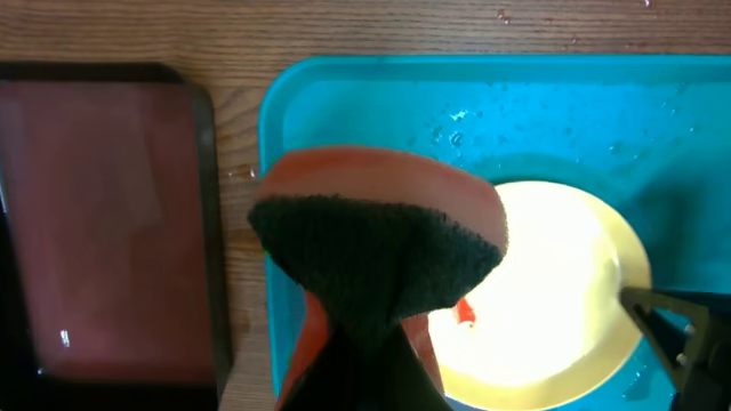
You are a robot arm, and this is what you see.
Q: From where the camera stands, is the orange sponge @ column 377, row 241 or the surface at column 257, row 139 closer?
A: The orange sponge @ column 377, row 241
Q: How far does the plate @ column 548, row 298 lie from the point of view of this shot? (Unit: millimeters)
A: ~292 millimeters
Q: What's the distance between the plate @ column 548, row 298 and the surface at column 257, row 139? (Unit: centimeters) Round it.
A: ~26 centimeters
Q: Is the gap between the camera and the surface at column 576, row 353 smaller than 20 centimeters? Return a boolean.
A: False
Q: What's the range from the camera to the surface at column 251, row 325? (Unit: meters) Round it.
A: ~0.31 meters
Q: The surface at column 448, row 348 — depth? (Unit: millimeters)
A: ~304 millimeters
